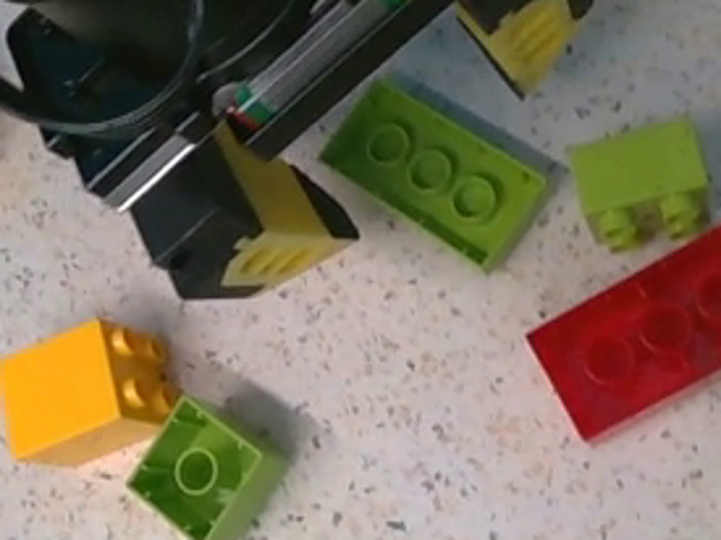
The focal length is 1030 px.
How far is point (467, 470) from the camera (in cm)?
28.6
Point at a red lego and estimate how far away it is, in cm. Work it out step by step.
Pixel: (672, 323)
Opposite edges: (640, 271), (701, 381)
Size in pixels = sqrt((701 - 640)**2 + (381 - 271)**2) = 126 px
True size ~ 3.1 cm
Depth = focal length * true size / size in pixels = 1030 * 3.1 / 126 = 25.3 cm
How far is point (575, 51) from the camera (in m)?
0.307
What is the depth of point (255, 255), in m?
0.239
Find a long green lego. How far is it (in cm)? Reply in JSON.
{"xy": [436, 171], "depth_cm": 30.1}
